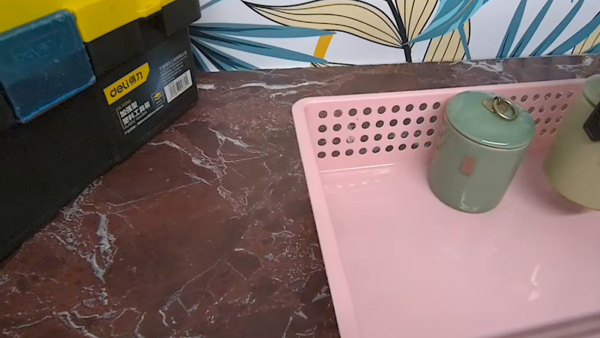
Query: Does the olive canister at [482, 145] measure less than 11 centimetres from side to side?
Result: yes
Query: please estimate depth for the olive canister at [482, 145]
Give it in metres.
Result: It's roughly 0.326 metres from the lens.
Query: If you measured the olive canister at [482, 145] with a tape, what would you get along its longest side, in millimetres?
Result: It's about 107 millimetres long.
